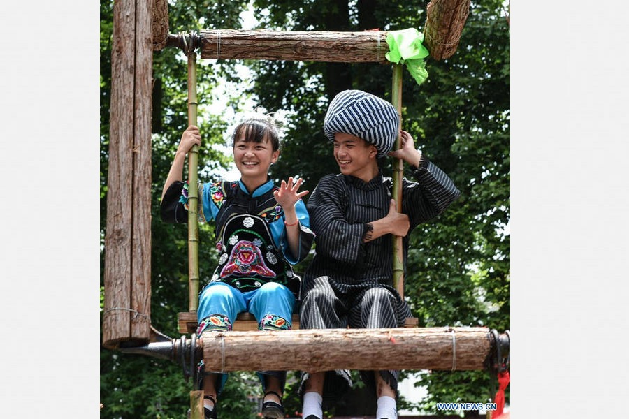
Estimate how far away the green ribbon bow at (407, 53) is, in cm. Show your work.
Edge pixels: (417, 29), (417, 83)
Real size ≈ 30.5 cm
Apparent size = 83 - 29 = 54 px
Focal length ≈ 1000 px
Distance from the camera = focal length × real size / apparent size = 1000 × 30.5 / 54 = 564.8 cm
